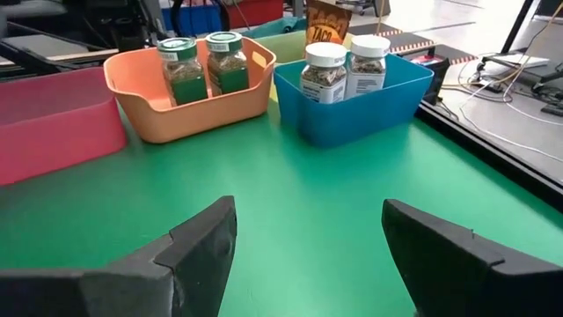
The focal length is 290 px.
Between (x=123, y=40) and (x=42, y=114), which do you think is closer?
(x=42, y=114)

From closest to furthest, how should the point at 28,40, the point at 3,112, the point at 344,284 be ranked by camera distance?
the point at 344,284
the point at 3,112
the point at 28,40

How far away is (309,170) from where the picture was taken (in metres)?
0.32

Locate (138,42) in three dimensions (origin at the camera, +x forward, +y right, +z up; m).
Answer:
(0.517, -0.268, 0.216)

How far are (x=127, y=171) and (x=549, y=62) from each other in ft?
11.13

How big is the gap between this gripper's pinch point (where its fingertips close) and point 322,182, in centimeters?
20.1

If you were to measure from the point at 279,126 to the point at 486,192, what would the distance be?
0.829 feet

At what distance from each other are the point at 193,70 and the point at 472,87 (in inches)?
107.64

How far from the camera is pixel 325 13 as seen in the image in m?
0.44

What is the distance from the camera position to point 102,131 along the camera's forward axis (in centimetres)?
32.2

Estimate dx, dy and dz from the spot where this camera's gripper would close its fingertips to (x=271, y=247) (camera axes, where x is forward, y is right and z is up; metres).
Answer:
(0.136, -0.022, -0.056)

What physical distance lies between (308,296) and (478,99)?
259.2cm

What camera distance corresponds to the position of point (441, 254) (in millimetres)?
72

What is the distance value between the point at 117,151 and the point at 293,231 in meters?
0.24

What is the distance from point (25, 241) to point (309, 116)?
11.68 inches

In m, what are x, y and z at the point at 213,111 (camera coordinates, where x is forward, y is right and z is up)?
(0.359, -0.090, 0.062)

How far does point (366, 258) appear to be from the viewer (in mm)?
237

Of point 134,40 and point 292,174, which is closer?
point 292,174

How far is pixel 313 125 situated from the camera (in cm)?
33.2

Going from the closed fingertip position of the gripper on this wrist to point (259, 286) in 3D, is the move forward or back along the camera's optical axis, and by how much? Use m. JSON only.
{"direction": "forward", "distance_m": 0.109}

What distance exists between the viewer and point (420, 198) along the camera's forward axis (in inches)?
11.39

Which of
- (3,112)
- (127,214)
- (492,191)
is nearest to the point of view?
(127,214)

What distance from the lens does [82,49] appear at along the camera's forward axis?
0.71m

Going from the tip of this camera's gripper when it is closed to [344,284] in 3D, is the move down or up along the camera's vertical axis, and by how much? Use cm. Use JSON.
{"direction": "down", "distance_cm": 7.7}

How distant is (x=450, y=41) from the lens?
335.5cm

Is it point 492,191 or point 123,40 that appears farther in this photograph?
point 123,40

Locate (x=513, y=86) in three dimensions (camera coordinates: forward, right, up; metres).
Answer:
(2.411, 1.954, 0.632)
